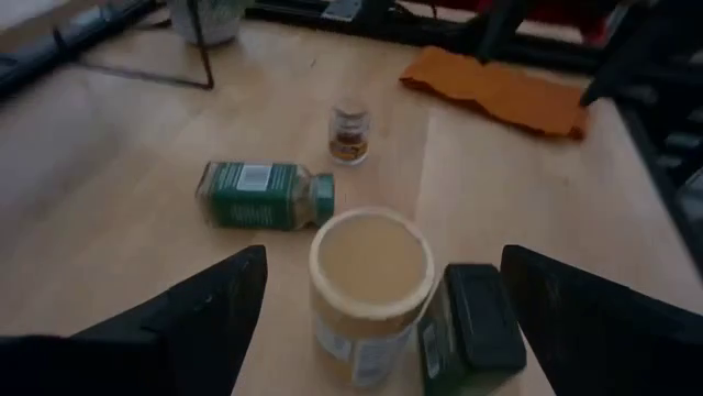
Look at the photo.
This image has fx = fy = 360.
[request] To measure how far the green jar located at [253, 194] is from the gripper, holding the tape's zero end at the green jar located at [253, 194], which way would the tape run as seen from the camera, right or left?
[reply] right
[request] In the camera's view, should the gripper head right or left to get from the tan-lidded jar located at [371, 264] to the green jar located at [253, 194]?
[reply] left
